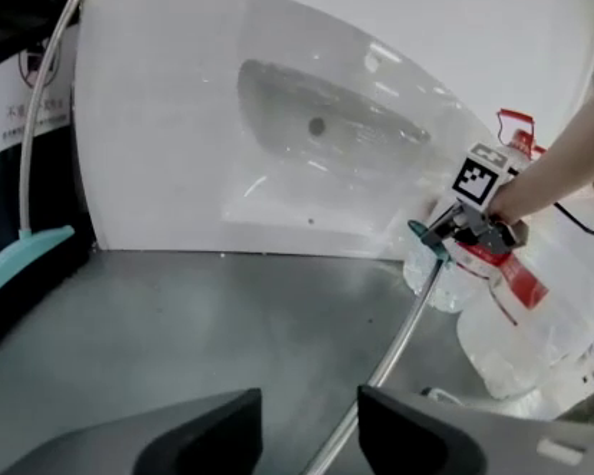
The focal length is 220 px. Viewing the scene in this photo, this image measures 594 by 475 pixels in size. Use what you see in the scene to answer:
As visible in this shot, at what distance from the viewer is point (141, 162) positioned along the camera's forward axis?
1.165ft

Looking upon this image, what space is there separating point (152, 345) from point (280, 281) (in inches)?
10.93

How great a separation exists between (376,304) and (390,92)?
47.2 cm

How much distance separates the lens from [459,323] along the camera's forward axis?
0.45 meters

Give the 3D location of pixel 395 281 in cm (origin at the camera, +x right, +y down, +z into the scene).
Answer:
(29.0, 12.4, 59.2)

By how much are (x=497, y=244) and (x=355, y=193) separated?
0.33m

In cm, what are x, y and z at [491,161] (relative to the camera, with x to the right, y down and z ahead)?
(25.1, -11.5, 22.8)

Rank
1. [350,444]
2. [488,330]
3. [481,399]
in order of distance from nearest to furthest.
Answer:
[350,444]
[481,399]
[488,330]

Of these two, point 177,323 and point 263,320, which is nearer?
point 177,323

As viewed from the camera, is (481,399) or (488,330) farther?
(488,330)

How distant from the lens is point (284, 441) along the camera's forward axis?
19.4cm

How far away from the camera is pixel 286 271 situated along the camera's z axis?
19.76 inches

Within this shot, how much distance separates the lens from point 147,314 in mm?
307

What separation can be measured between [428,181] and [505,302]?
374mm

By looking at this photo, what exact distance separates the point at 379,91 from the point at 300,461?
629 mm

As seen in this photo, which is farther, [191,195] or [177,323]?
[191,195]

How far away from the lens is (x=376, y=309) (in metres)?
0.47

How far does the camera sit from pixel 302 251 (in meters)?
0.58

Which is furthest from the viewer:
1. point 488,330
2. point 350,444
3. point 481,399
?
point 488,330

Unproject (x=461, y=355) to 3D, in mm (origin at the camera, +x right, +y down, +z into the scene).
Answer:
(389, 259, 377)

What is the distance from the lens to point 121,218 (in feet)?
1.28

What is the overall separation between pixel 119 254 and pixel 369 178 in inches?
23.46

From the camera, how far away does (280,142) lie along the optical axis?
0.42m
